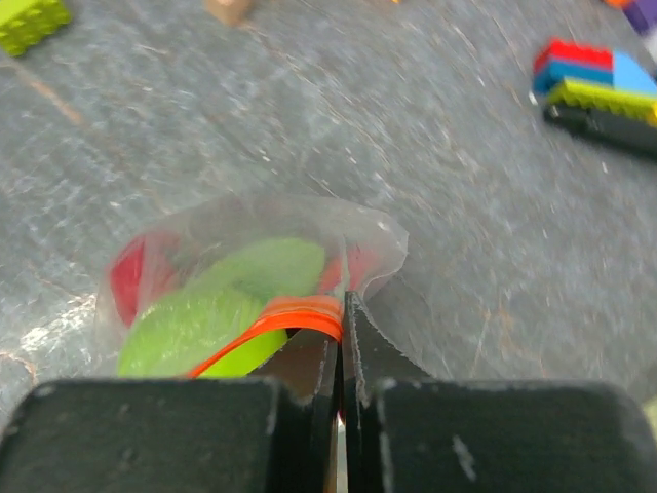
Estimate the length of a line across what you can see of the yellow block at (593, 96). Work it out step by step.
Real size ≈ 10.0 cm
Endpoints: (553, 89), (654, 107)
Apparent size = √((654 − 553)² + (107 − 89)²) = 103 px
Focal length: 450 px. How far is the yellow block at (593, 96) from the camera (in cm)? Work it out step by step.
Depth = focal length × real size ÷ apparent size = 450 × 10.0 ÷ 103 = 43.7 cm
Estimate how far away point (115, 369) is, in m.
0.349
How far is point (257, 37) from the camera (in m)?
0.410
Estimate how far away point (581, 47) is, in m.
0.414
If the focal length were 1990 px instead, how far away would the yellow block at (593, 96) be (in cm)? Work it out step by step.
Depth = focal length × real size ÷ apparent size = 1990 × 10.0 ÷ 103 = 193.2 cm
